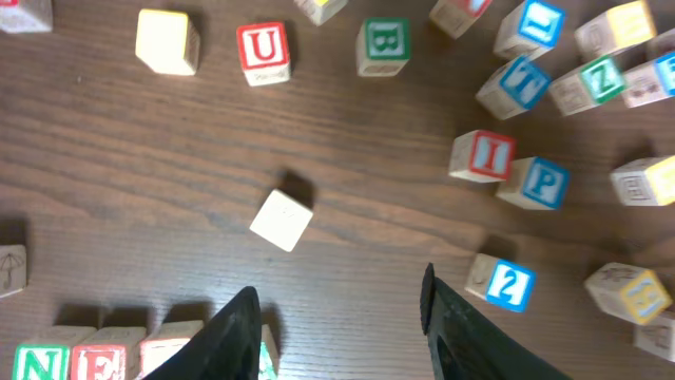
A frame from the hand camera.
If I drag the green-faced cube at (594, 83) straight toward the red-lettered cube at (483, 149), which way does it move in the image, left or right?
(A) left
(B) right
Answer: (A) left
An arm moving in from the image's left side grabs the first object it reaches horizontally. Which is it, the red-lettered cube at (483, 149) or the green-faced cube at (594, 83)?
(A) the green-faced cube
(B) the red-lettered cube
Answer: (B) the red-lettered cube
